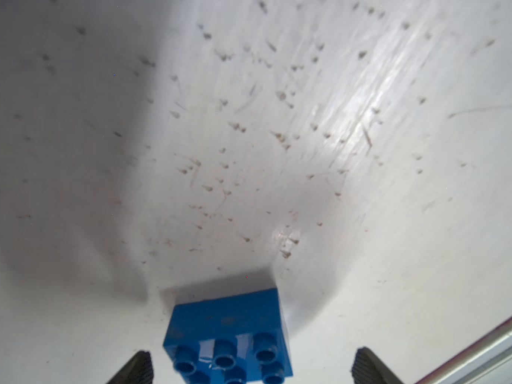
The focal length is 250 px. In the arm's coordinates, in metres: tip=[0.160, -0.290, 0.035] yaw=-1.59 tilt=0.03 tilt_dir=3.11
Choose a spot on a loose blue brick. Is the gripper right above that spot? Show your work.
Loose blue brick: at (228, 329)
Going straight down, the gripper lands at: (249, 354)
Offset right in the image ≈ -0.008 m
Offset up in the image ≈ 0.007 m
Image right, in the arm's axes = (cos(yaw), sin(yaw)) = (cos(-1.59), sin(-1.59)) = (-0.019, -1.000)
Image up, in the arm's axes = (-sin(yaw), cos(yaw)) = (1.000, -0.019)
Move = offset right * image right + offset up * image up = -0.008 * (-0.019, -1.000) + 0.007 * (1.000, -0.019) = (0.007, 0.008) m
Goal = tip + move = (0.160, -0.290) + (0.007, 0.008) = (0.167, -0.282) m
Distance to move = sqrt(0.007^2 + 0.008^2) = 0.011 m
Lined up (within 0.02 m)? 0.011 < 0.02, so yes
